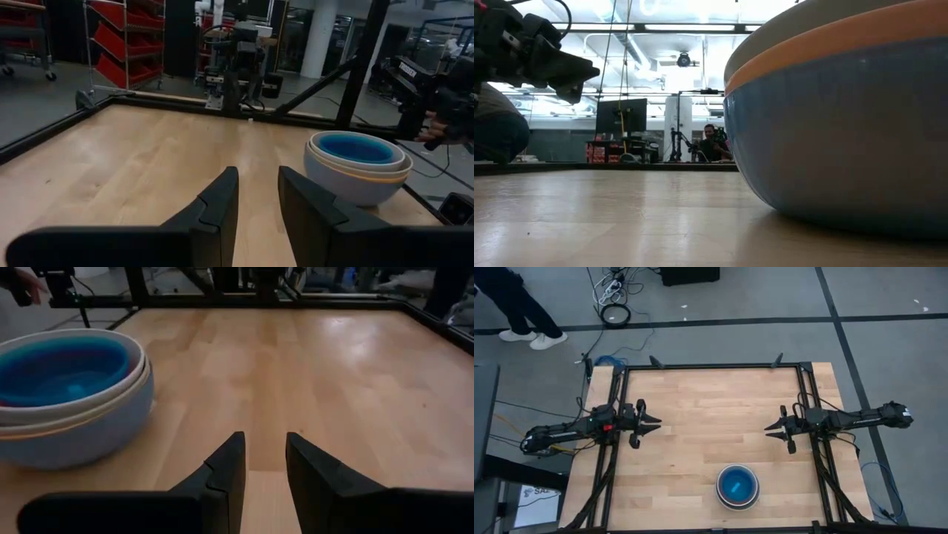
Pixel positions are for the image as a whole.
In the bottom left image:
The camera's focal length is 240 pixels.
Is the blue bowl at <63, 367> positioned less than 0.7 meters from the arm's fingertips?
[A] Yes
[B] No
A

